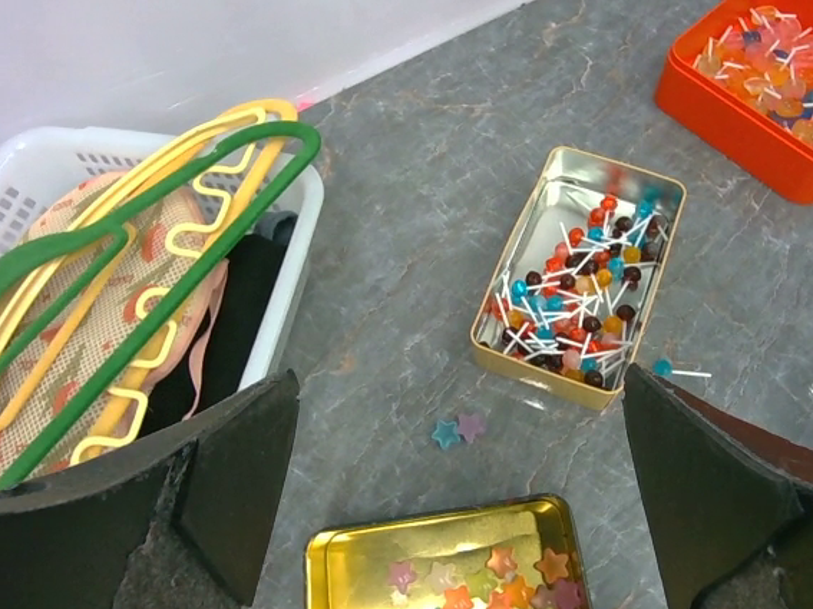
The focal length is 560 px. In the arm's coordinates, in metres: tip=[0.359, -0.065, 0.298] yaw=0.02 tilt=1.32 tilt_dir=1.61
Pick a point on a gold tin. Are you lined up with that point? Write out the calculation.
Gold tin: at (574, 181)
Going straight down, the gripper lands at: (495, 504)
Gap right in the picture ≈ 0.078 m
Gap up in the picture ≈ 0.272 m
Picture right, in the arm's axes = (cos(yaw), sin(yaw)) = (cos(0.02), sin(0.02)) = (1.000, 0.020)
Picture up, in the arm's axes = (-sin(yaw), cos(yaw)) = (-0.020, 1.000)
Move = gap right · picture right + gap up · picture up = 0.078 · (1.000, 0.020) + 0.272 · (-0.020, 1.000) = (0.073, 0.274) m
Goal = tip + move = (0.359, -0.065) + (0.073, 0.274) = (0.432, 0.209) m
Distance to move = √(0.073² + 0.274²) = 0.284 m
Lined up (within 0.02 m)? 0.284 ≥ 0.02, so no
